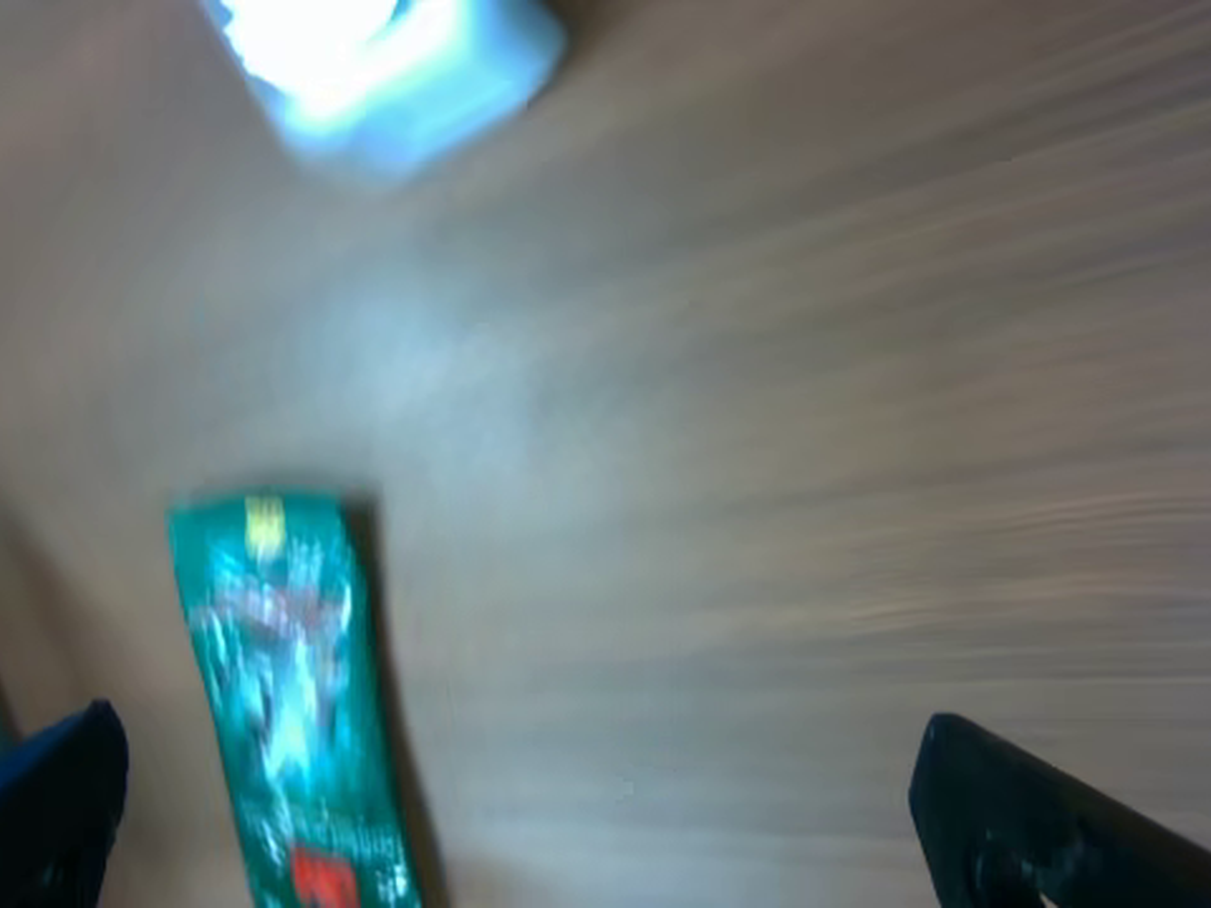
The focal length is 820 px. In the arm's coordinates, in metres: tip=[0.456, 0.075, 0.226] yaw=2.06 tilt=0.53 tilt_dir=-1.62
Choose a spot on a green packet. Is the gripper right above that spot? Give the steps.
Green packet: pixel (266, 568)
Going straight down, the gripper lands at: (812, 450)
Offset right in the picture ≈ -0.263 m
Offset up in the picture ≈ -0.081 m
Picture right, in the arm's axes = (cos(yaw), sin(yaw)) = (cos(2.06), sin(2.06)) = (-0.470, 0.883)
Picture up, in the arm's axes = (-sin(yaw), cos(yaw)) = (-0.883, -0.470)
Move = offset right * picture right + offset up * picture up = -0.263 * (-0.470, 0.883) + (-0.081) * (-0.883, -0.470) = (0.195, -0.194) m
Goal = tip + move = (0.456, 0.075) + (0.195, -0.194) = (0.651, -0.119) m
Distance to move = sqrt(0.195^2 + (-0.194)^2) = 0.275 m
Lined up (within 0.02 m)? 0.275 >= 0.02, so no
